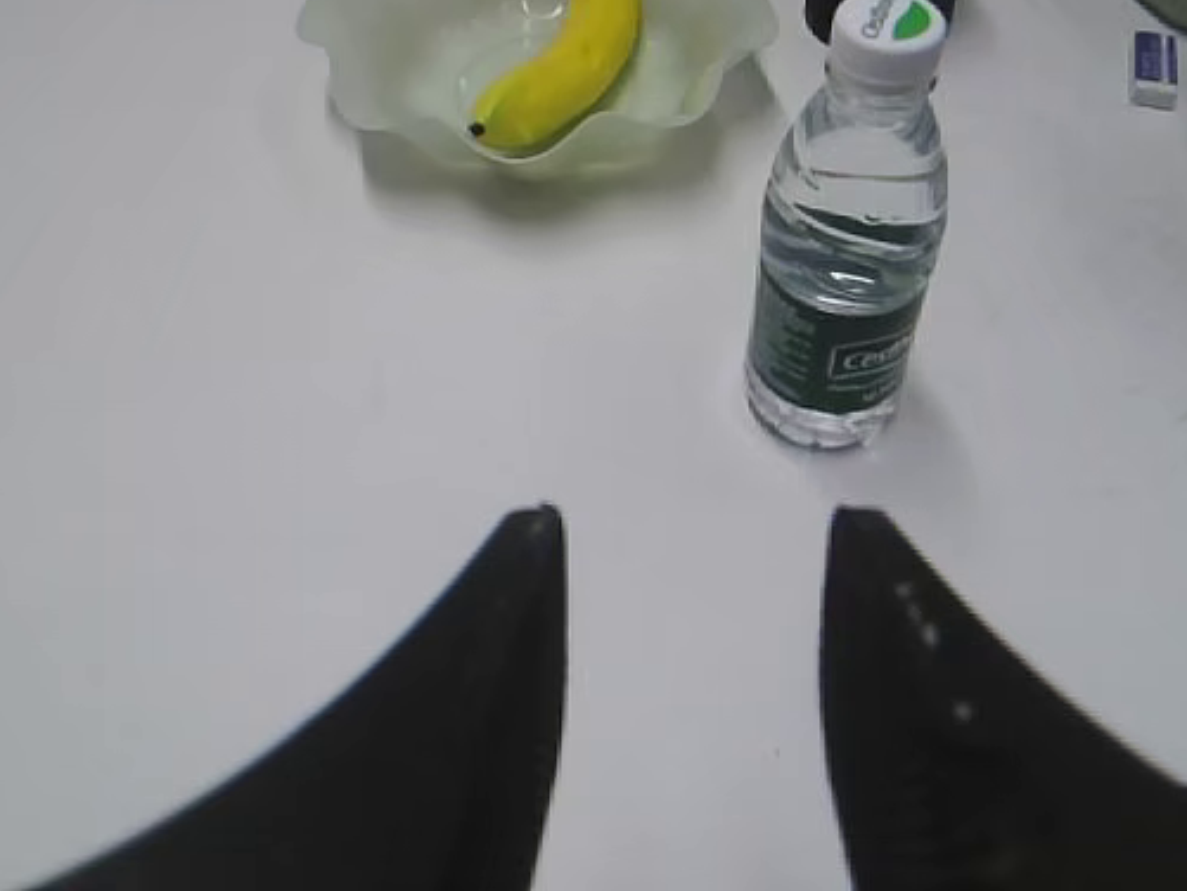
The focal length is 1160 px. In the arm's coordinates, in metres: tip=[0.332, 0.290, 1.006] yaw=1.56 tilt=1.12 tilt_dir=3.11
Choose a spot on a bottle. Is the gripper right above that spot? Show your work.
Bottle: pixel (849, 261)
Where the gripper would land: below the image
Offset right in the image: about 0.060 m
Offset up in the image: about 0.196 m
Image right, in the arm's axes = (cos(yaw), sin(yaw)) = (cos(1.56), sin(1.56)) = (0.011, 1.000)
Image up, in the arm's axes = (-sin(yaw), cos(yaw)) = (-1.000, 0.011)
Move = offset right * image right + offset up * image up = 0.060 * (0.011, 1.000) + 0.196 * (-1.000, 0.011) = (-0.195, 0.062) m
Target = tip + move = (0.332, 0.290) + (-0.195, 0.062) = (0.137, 0.352) m
Distance to move = sqrt((-0.195)^2 + 0.062^2) = 0.205 m
Lined up (within 0.02 m)? 0.205 >= 0.02, so no
